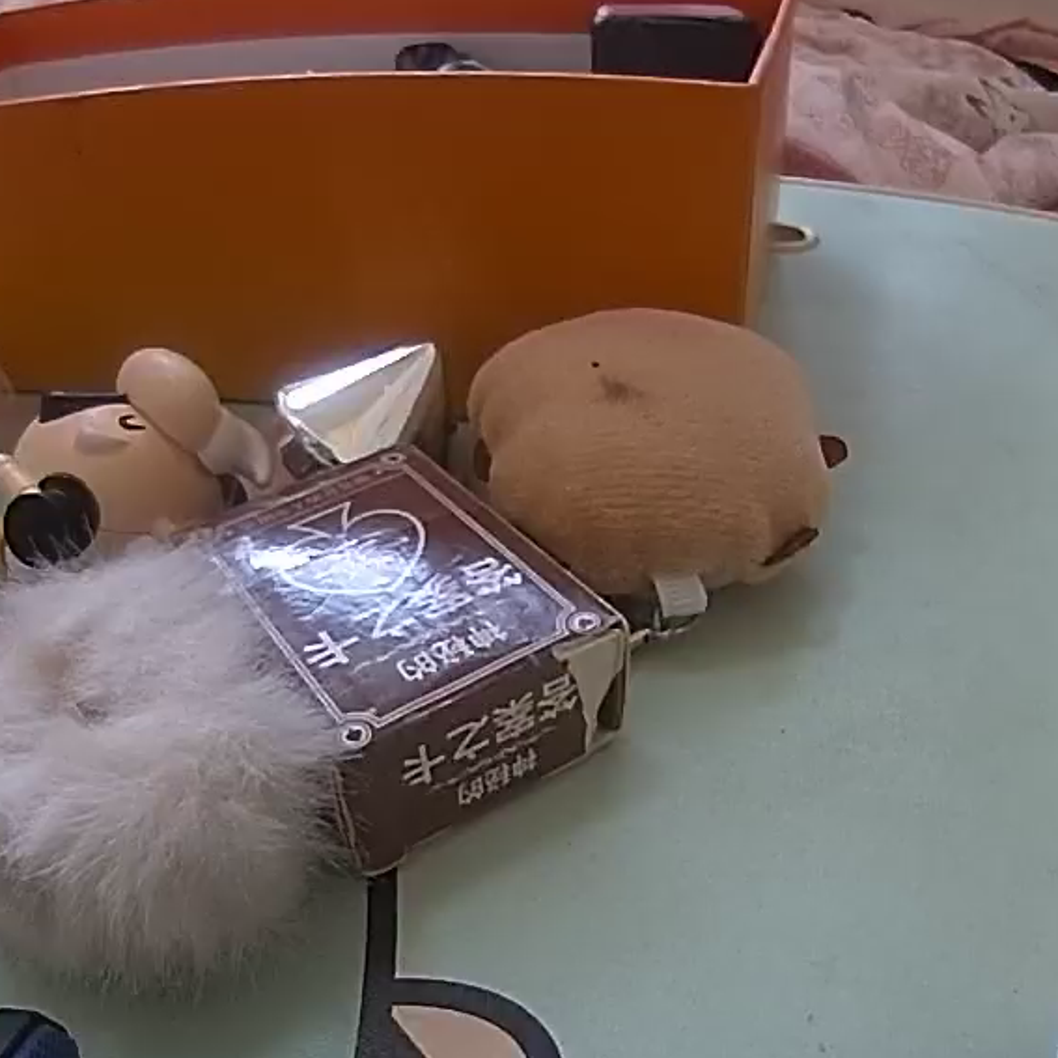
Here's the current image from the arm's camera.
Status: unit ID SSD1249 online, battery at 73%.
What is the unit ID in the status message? SSD1249
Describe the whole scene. Several small items are grouped on a pale green surface with a bold black line printed on it. An open orange box stands behind a brown plush, a worn dark box with Chinese writing, a shiny angular object, a figurine and something white and fluffy. Pink fabric is visible in the background.
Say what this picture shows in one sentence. A brown plush toy, a dark card box, a fluffy pale item and a small figurine sit on a pale green surface in front of an orange box.
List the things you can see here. An orange box, a brown plush, a dark box with Chinese writing, a fluffy white item, a figurine, a shiny angular object and pink fabric.
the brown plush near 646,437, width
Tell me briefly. Probably around 0.049 metres.
